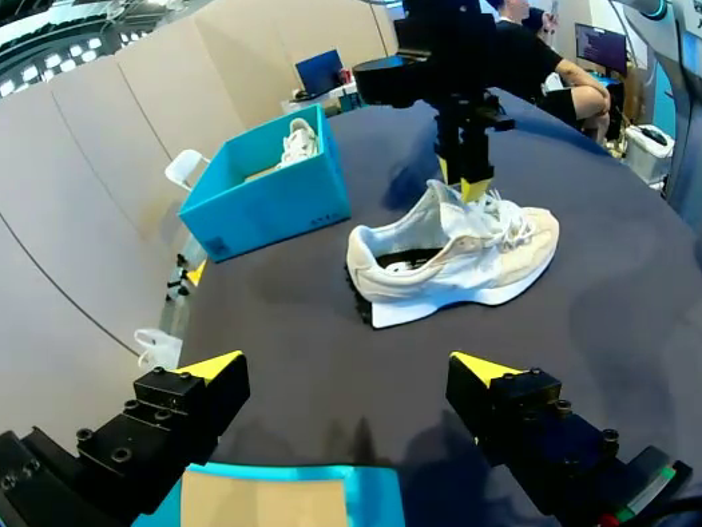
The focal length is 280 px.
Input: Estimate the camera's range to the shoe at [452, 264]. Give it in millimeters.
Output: 278
